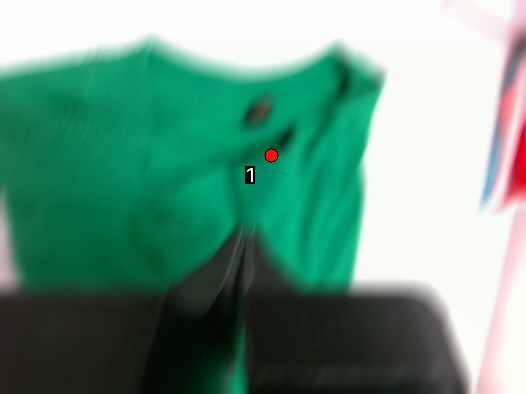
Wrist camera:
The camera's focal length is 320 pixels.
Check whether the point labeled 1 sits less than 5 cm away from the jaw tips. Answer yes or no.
no
